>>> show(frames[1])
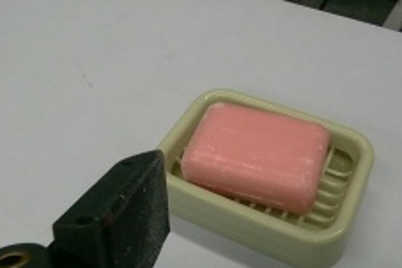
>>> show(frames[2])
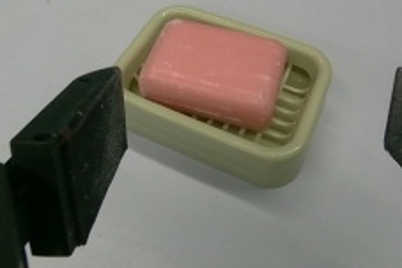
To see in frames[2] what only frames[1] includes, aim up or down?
up

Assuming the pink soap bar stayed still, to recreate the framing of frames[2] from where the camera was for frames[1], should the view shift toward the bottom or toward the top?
toward the bottom

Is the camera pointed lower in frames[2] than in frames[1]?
yes

